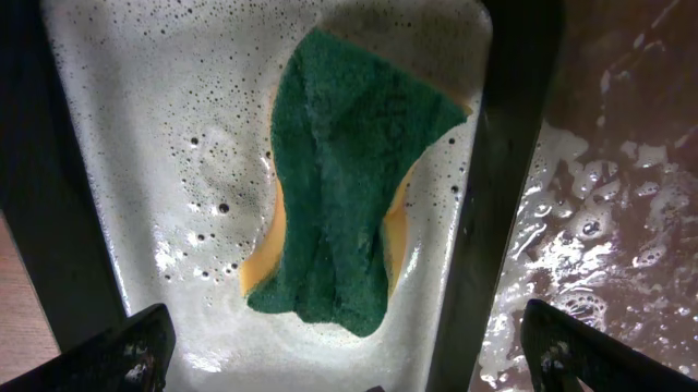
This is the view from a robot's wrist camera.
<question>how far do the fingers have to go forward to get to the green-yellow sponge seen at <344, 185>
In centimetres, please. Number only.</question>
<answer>5</answer>
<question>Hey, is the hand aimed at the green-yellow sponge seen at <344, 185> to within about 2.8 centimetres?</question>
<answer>yes</answer>
